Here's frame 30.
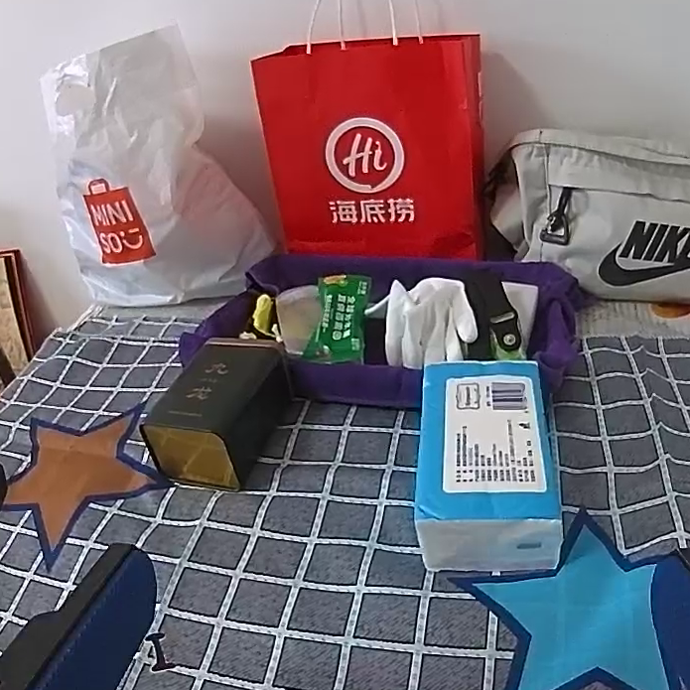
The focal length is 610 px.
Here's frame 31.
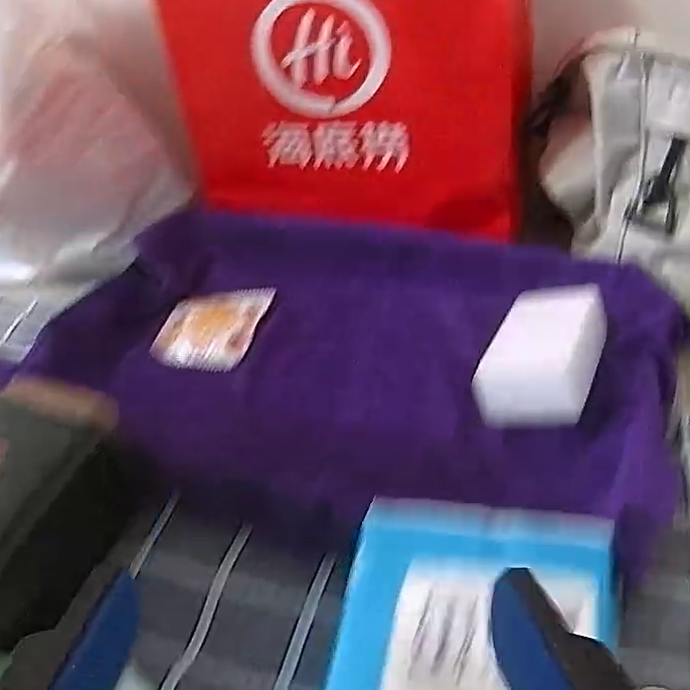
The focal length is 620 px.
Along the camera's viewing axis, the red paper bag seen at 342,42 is 31 cm out.
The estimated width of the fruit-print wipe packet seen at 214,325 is 7 cm.
